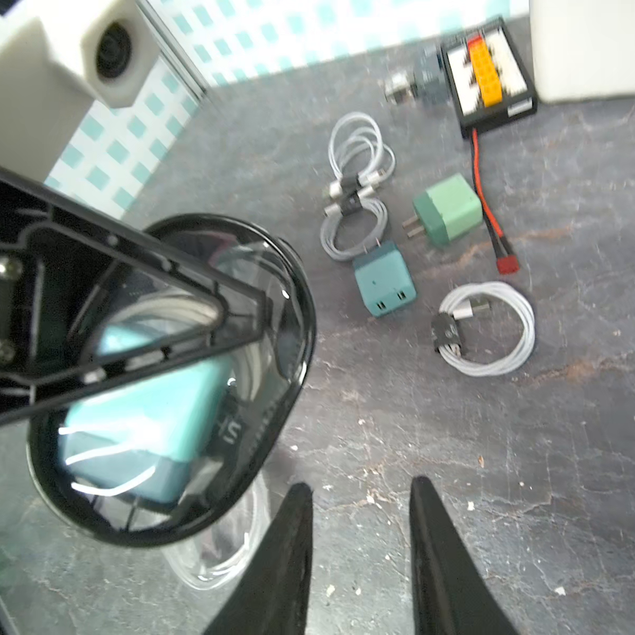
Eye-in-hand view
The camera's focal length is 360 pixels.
1. To get the tool pointing straight at the plug adapter at column 450, row 210, which way do I go and by how much?
7.4 centimeters right / 2.6 centimeters up
2. Fingertips: closer than 30 centimeters to the teal adapter at column 382, row 279? (Y/N)
Y
3. What's the forward offset of the plug adapter at column 450, row 210 from the fingertips along the tool axis?
approx. 22.7 centimeters
